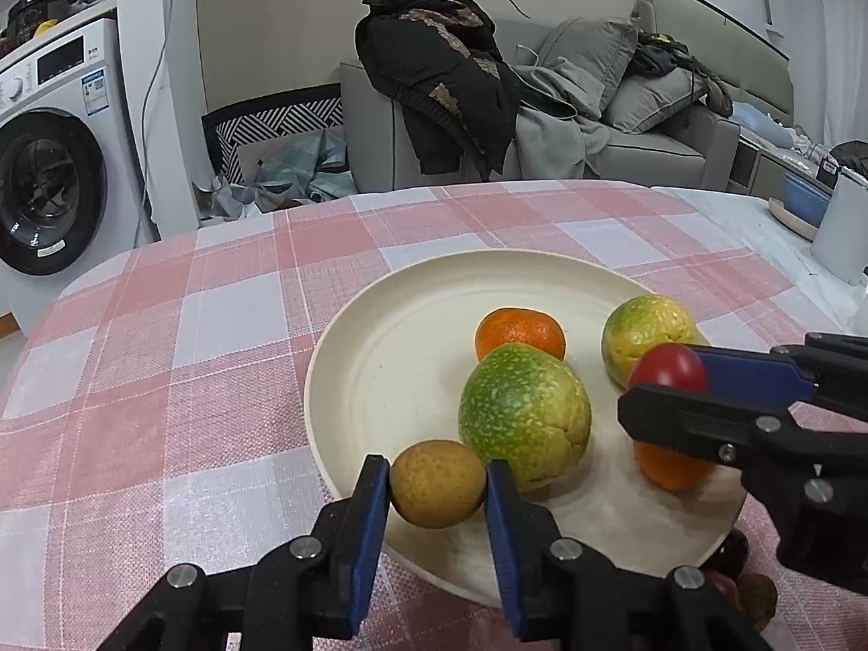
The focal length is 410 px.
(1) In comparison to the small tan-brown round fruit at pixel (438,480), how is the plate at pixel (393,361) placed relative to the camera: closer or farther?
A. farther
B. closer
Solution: A
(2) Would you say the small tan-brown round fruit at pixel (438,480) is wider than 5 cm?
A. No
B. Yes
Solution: A
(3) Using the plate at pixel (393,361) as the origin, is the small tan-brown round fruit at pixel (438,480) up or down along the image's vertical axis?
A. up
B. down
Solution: B
